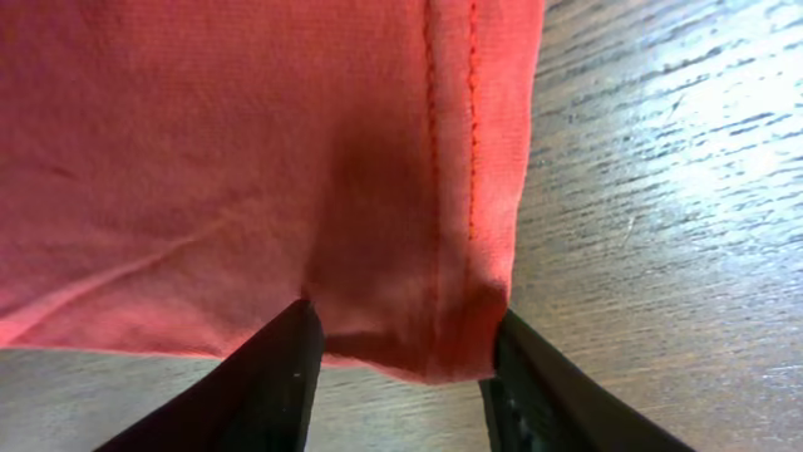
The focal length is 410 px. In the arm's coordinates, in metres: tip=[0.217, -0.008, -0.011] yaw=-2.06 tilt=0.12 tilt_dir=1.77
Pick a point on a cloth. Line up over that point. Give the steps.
Cloth: at (264, 148)
Going straight down, the gripper lands at: (399, 355)
Error right in the picture ~ -0.025 m
Error up in the picture ~ 0.053 m
Picture right, in the arm's axes = (cos(yaw), sin(yaw)) = (cos(-2.06), sin(-2.06)) = (-0.470, -0.883)
Picture up, in the arm's axes = (-sin(yaw), cos(yaw)) = (0.883, -0.470)
Move = error right * picture right + error up * picture up = -0.025 * (-0.470, -0.883) + 0.053 * (0.883, -0.470) = (0.059, -0.003) m
New position = tip + move = (0.217, -0.008) + (0.059, -0.003) = (0.276, -0.011) m
Distance to move = sqrt(0.059**2 + (-0.003)**2) = 0.059 m
Lined up before the move (within 0.02 m)? 0.059 >= 0.02, so no
